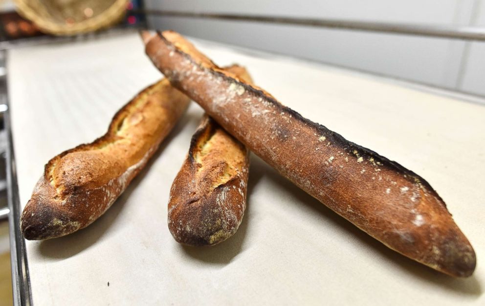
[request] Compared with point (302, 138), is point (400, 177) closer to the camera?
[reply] Yes.
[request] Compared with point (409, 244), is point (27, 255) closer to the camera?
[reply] No.
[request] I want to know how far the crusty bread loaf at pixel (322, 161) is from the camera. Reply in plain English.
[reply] Roughly 431 millimeters.
